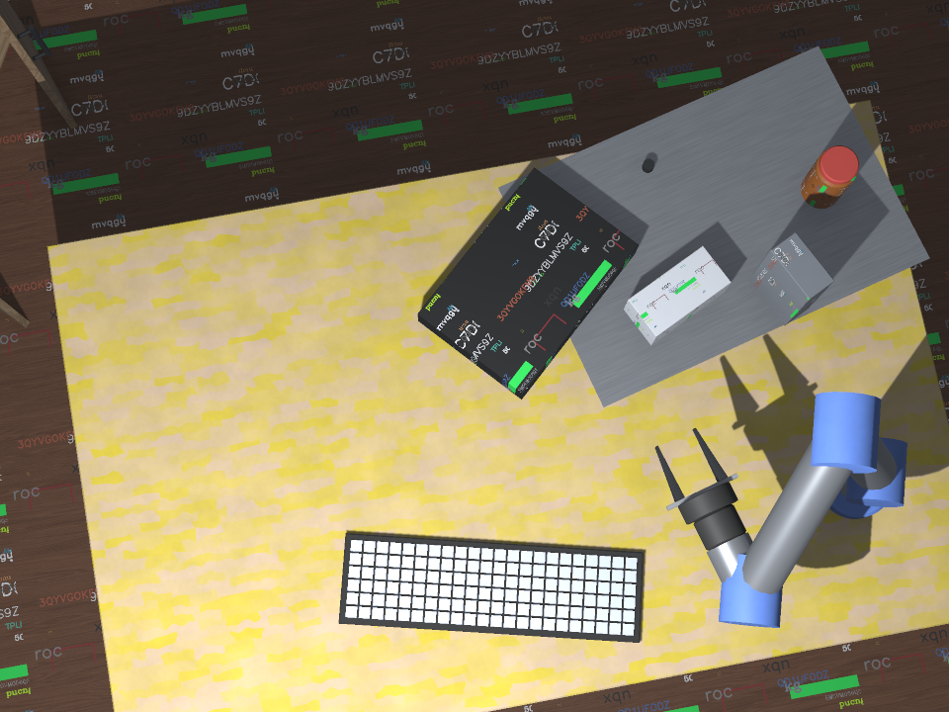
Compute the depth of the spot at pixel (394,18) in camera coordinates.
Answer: 3.52 m
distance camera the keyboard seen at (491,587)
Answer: 2.41 m
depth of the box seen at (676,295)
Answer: 2.43 m
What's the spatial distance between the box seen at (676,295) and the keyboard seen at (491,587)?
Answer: 0.50 m
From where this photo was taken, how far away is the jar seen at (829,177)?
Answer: 2.40 m
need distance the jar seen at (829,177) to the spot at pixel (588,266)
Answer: 0.37 m
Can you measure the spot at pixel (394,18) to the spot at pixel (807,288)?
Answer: 1.49 m
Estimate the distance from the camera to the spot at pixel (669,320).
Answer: 2.43 m
